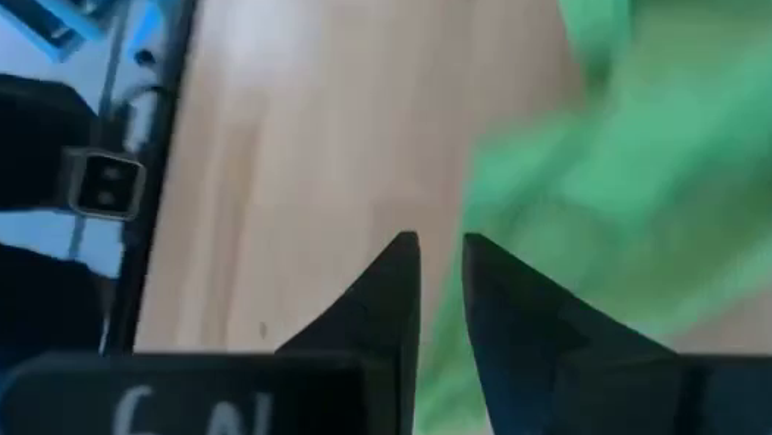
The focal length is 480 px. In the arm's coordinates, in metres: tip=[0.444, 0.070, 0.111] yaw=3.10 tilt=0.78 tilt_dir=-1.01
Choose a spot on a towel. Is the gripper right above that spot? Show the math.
Towel: at (661, 194)
Spot straight below the gripper: (547, 291)
Gap right in the image ≈ 0.049 m
Gap up in the image ≈ 0.035 m
Image right, in the arm's axes = (cos(yaw), sin(yaw)) = (cos(3.10), sin(3.10)) = (-0.999, 0.042)
Image up, in the arm's axes = (-sin(yaw), cos(yaw)) = (-0.042, -0.999)
Move = gap right × image right + gap up × image up = 0.049 × (-0.999, 0.042) + 0.035 × (-0.042, -0.999) = (-0.050, -0.033) m
New position = tip + move = (0.444, 0.070) + (-0.050, -0.033) = (0.394, 0.037) m
Distance to move = √((-0.050)² + (-0.033)²) = 0.060 m
Lined up (within 0.02 m)? 0.060 ≥ 0.02, so no
